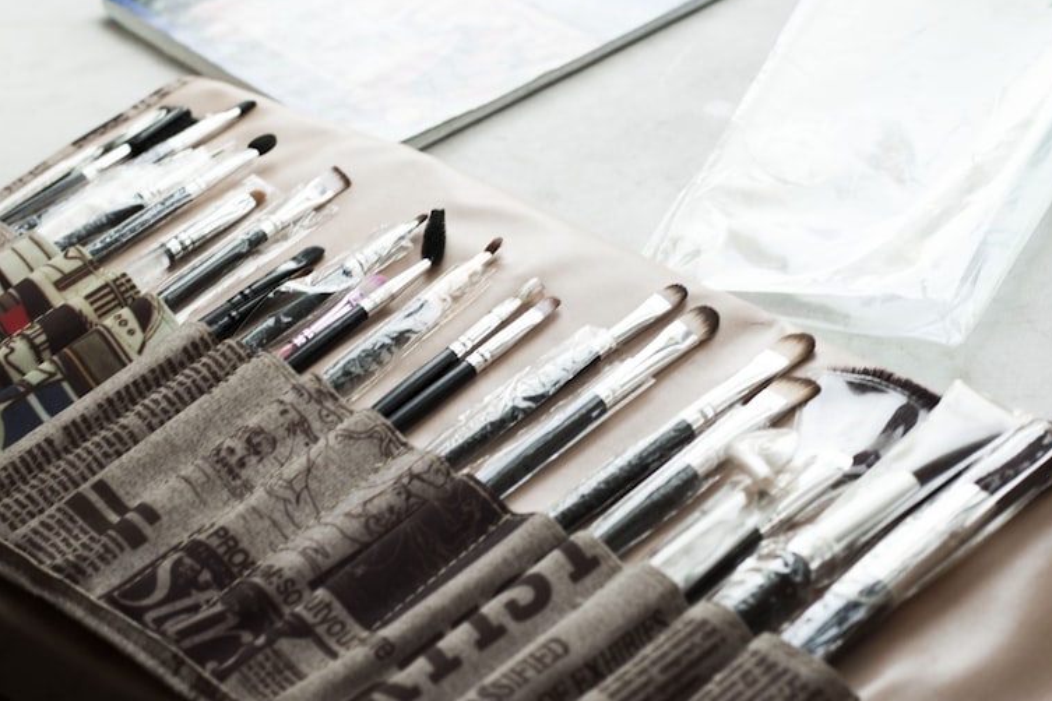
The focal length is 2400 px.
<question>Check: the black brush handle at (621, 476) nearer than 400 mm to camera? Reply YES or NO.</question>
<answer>NO</answer>
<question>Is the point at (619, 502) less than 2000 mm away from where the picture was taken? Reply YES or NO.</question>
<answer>YES</answer>
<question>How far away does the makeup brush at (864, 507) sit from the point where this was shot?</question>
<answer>670 mm</answer>
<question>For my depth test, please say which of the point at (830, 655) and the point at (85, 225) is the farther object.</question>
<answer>the point at (85, 225)</answer>
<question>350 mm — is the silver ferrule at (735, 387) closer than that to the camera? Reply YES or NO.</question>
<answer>NO</answer>
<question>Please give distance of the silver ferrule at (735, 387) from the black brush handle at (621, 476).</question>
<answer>51 mm</answer>
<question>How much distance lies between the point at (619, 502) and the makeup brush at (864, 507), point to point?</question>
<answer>71 mm</answer>
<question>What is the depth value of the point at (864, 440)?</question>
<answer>702 mm</answer>
